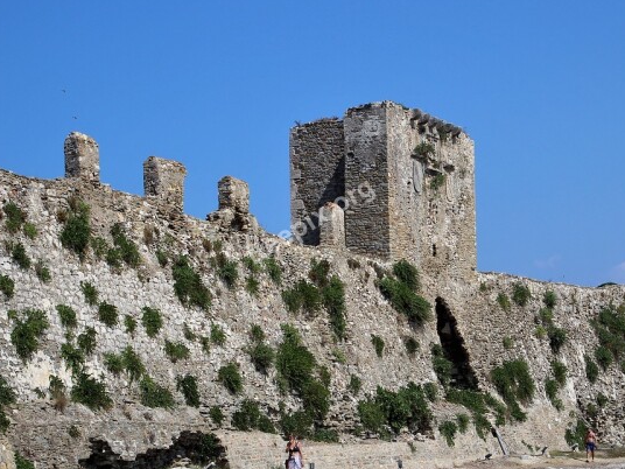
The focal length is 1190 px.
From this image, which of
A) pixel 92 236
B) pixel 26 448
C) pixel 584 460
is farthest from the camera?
pixel 584 460

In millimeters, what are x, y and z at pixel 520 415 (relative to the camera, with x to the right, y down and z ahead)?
(7146, 6224, 40454)

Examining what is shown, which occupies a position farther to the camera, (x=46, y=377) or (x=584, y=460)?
(x=584, y=460)

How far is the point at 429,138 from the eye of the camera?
4166cm

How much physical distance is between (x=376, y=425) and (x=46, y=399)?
12.1 m

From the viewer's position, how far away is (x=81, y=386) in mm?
24136

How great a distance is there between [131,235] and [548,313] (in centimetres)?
2207

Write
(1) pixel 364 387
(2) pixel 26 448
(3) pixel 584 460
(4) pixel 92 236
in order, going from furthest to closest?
(3) pixel 584 460 > (1) pixel 364 387 > (4) pixel 92 236 > (2) pixel 26 448

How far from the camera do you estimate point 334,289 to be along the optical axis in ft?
113

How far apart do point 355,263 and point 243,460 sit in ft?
37.2

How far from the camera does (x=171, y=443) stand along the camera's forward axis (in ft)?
82.3

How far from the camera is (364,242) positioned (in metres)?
39.1

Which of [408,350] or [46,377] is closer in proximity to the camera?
[46,377]

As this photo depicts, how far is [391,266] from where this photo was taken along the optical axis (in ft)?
127

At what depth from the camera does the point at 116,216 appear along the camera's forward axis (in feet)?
90.9

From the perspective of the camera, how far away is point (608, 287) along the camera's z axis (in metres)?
49.5

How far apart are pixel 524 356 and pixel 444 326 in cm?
358

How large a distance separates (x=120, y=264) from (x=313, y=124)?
14.5m

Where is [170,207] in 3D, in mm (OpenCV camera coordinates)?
(-3501, -676, 29462)

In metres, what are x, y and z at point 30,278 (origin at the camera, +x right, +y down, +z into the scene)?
(-5.77, 0.90, 24.48)

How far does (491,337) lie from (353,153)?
862 centimetres

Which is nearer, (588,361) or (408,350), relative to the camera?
(408,350)

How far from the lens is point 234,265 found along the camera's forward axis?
102 ft
